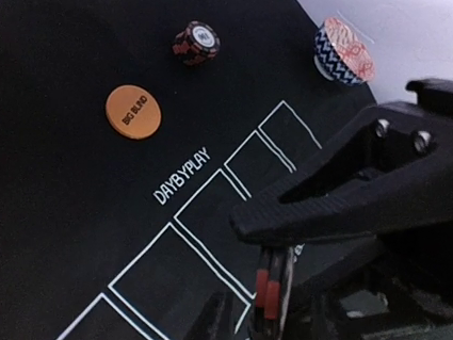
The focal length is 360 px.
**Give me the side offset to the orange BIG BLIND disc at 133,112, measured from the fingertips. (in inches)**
4.5 in to the left.

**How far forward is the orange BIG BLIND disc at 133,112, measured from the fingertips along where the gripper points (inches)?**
7.7 in.

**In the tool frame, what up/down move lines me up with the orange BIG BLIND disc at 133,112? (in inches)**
1.0 in down.

